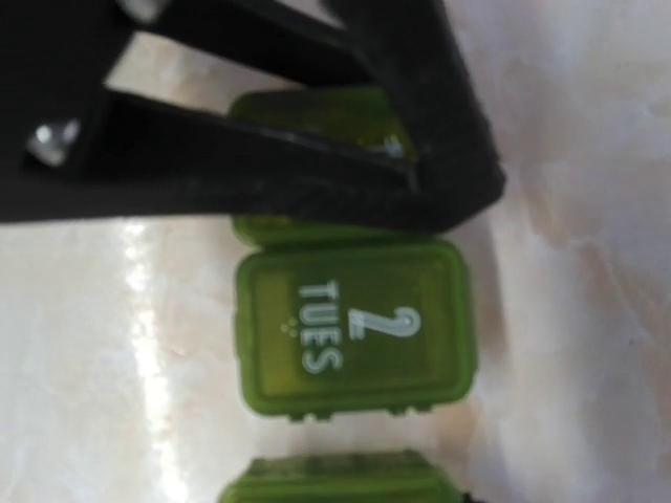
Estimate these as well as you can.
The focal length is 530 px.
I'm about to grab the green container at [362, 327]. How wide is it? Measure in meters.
Somewhere near 0.028 m.
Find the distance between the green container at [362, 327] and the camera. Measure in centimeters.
Depth: 8.9 cm.
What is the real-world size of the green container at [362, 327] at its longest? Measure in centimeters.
Around 4.0 cm long.
